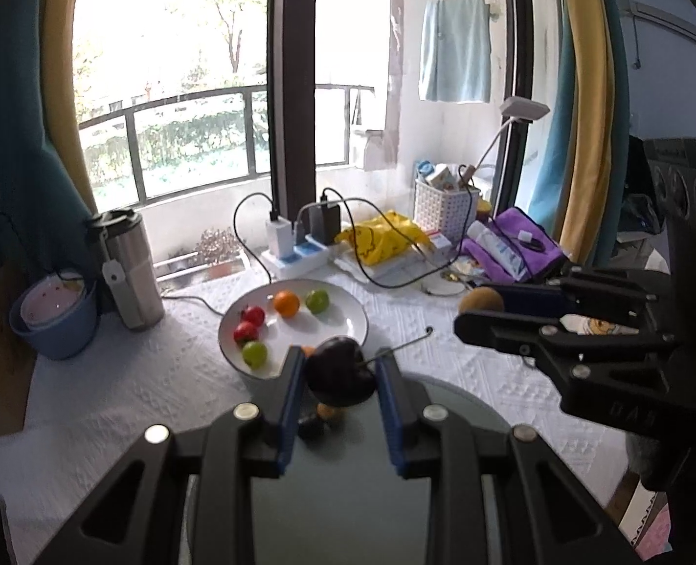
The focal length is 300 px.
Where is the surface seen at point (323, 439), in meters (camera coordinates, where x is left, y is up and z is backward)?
(0.022, -0.146, -0.251)

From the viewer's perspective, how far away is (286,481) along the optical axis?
0.212 metres

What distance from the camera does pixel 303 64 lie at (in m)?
0.415

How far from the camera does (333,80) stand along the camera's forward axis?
174.3 centimetres

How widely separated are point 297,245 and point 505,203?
2.895 ft

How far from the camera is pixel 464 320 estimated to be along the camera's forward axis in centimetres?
13.4

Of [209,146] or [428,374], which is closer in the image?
[428,374]

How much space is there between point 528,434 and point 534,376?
30.8 cm

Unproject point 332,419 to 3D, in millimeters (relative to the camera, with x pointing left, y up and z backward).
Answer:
(14, -126, -255)

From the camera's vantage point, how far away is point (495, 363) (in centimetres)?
32.6

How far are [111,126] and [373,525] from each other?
2.029 metres

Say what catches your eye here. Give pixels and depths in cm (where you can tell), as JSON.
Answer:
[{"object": "dark purple cherry", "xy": [339, 377], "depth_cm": 10.8}, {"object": "steel tumbler", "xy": [127, 270], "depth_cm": 30.3}, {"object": "white plate", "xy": [355, 321], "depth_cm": 36.6}, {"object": "round grey mat", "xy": [438, 397]}]

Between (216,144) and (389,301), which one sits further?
(216,144)

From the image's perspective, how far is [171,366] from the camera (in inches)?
12.13

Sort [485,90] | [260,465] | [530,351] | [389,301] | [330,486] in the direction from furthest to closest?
[485,90], [389,301], [330,486], [530,351], [260,465]

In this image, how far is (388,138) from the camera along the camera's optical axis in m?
2.095

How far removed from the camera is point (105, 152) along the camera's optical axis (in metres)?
1.216

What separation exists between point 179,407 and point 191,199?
1.664 m
